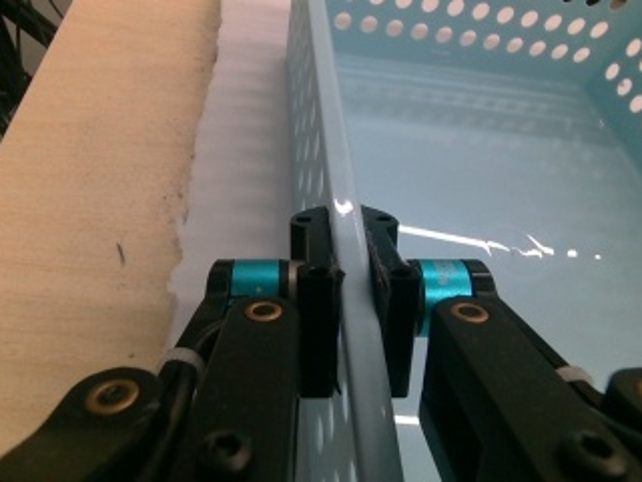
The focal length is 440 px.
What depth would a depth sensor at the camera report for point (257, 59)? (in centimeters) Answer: 25 cm, roughly.
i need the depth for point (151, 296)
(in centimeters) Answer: Somewhere near 17 cm.
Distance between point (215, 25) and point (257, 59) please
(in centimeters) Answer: Approximately 7 cm.
